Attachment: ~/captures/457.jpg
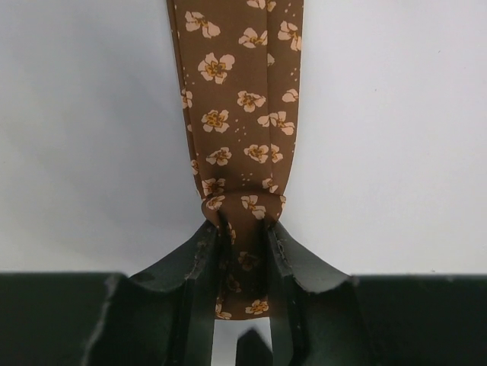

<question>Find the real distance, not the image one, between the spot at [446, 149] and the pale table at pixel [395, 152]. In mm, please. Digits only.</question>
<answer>25</answer>
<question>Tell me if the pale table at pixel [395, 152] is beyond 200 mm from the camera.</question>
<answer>no</answer>
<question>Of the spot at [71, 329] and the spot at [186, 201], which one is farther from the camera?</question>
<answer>spot at [186, 201]</answer>
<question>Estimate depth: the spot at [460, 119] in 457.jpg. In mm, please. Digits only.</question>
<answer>134</answer>
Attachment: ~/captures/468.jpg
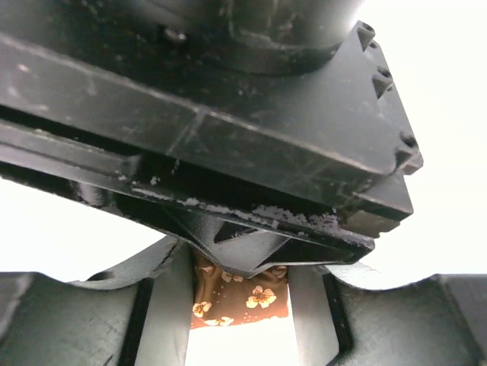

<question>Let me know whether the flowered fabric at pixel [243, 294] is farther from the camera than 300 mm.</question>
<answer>no</answer>
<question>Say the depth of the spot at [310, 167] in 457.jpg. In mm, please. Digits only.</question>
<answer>142</answer>
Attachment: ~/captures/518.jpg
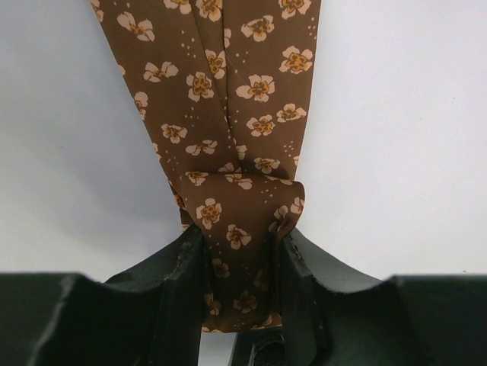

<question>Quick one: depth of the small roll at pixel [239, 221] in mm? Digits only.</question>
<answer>115</answer>
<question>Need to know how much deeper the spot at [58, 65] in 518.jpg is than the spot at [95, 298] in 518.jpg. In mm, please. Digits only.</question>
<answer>68</answer>
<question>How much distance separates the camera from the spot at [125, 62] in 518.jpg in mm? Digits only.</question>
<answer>103</answer>
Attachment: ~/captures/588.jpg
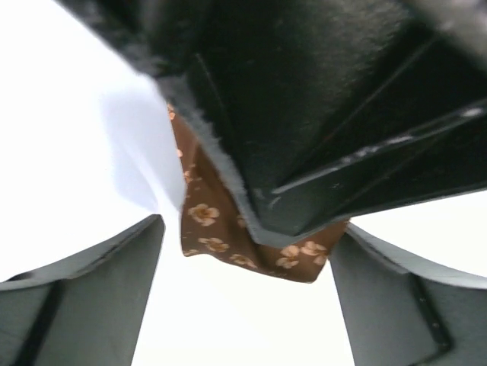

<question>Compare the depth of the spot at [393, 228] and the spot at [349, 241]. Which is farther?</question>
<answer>spot at [393, 228]</answer>
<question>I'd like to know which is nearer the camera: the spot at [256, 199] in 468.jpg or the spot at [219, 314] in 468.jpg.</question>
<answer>spot at [256, 199] in 468.jpg</answer>
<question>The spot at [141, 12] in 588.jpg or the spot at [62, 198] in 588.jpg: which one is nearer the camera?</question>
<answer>spot at [141, 12] in 588.jpg</answer>
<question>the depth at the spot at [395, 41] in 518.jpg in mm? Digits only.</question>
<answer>109</answer>
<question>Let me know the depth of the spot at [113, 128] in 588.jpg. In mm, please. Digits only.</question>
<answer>143</answer>
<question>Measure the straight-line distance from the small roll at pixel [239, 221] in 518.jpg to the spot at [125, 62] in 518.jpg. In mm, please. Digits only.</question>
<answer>71</answer>
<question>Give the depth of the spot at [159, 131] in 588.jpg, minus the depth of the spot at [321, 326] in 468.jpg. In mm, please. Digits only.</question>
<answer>76</answer>
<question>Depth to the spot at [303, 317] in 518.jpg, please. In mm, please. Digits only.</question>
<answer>74</answer>
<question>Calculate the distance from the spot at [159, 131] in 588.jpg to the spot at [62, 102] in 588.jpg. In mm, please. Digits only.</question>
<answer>48</answer>
